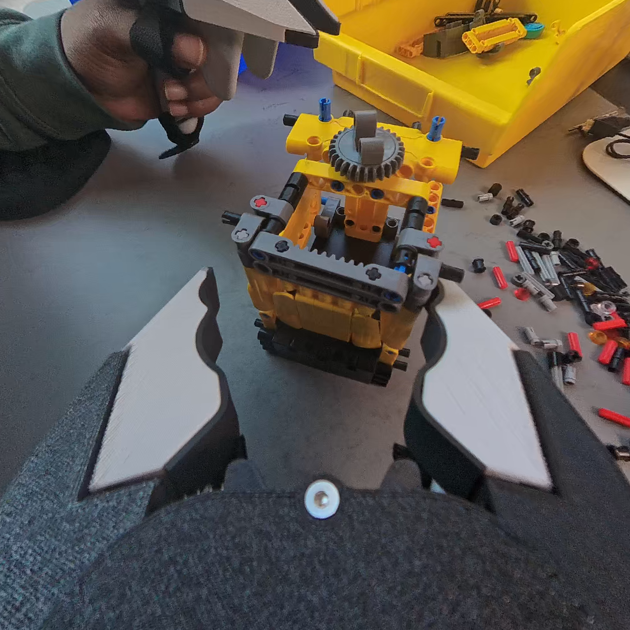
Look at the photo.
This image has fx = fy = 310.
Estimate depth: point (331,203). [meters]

Its depth is about 0.162 m.

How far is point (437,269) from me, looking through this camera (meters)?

Approximately 0.099 m.

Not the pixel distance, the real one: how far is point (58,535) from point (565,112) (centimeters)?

About 43.0 cm apart.

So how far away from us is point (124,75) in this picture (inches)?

Close to 8.0 in.

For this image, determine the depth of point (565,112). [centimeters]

I'd say 28.2 cm.

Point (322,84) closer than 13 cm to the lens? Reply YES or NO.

NO

